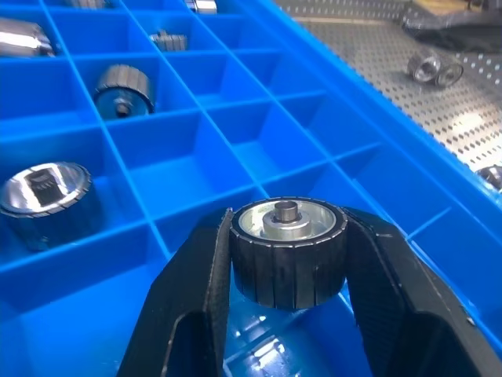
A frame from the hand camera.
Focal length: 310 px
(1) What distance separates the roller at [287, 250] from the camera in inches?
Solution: ~3 inches
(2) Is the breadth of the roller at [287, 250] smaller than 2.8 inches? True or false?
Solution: True
